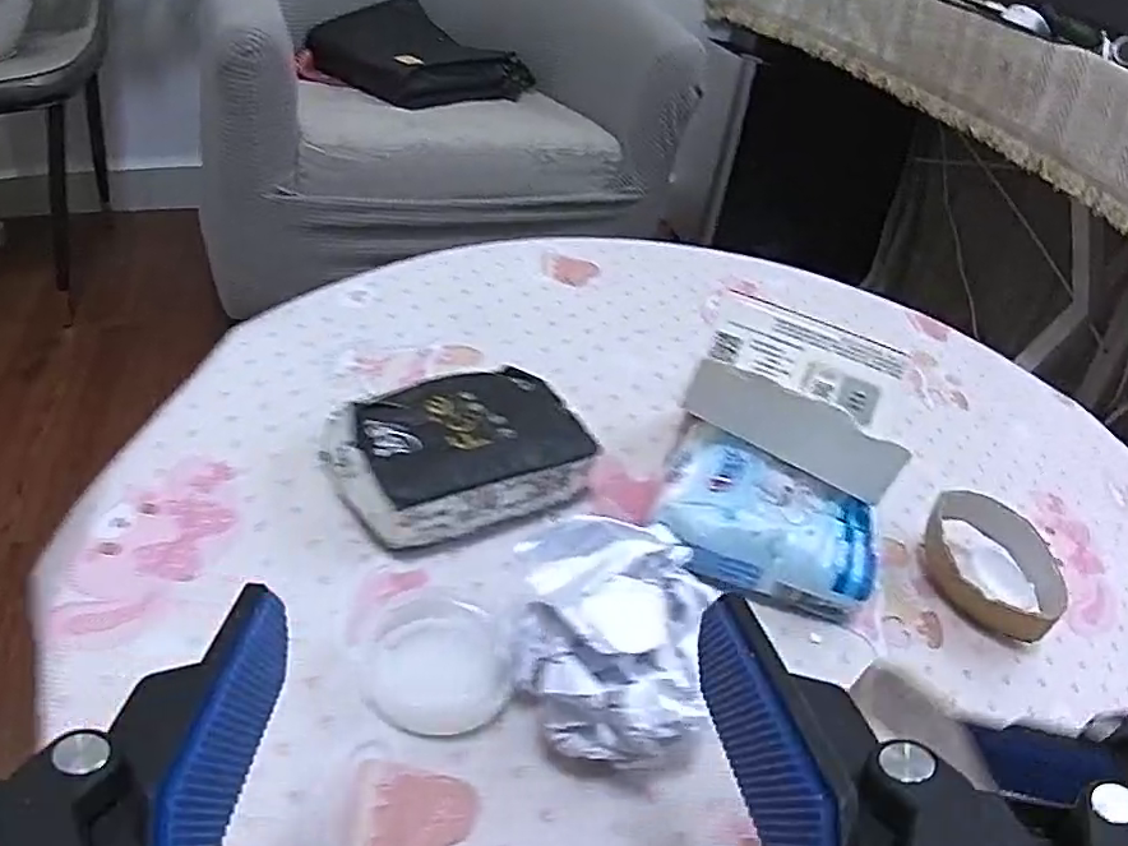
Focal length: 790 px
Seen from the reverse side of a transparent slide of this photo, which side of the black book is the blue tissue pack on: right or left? left
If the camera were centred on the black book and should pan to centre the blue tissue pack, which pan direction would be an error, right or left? left
